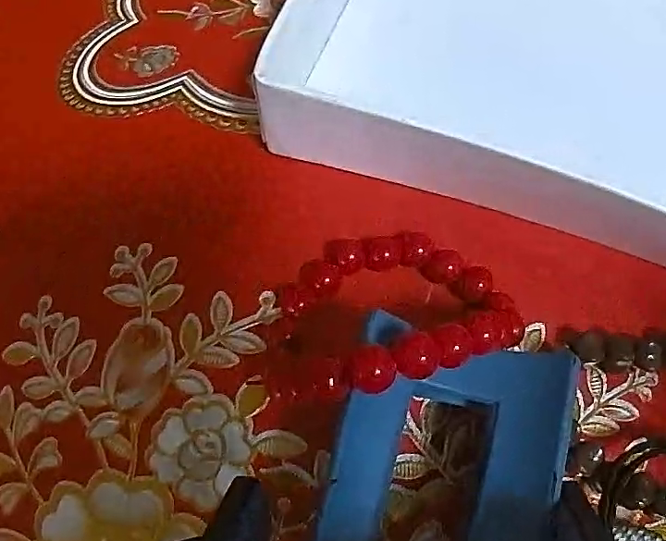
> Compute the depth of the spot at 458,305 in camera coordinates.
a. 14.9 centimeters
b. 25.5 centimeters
a.
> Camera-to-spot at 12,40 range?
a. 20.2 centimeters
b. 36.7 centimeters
a.
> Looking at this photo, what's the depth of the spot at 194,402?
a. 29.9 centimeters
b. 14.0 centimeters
b.
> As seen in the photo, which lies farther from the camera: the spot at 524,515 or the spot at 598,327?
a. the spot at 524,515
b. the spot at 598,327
b.
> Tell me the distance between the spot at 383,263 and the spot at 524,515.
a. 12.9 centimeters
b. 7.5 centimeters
b.
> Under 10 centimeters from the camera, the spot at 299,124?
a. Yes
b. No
b.
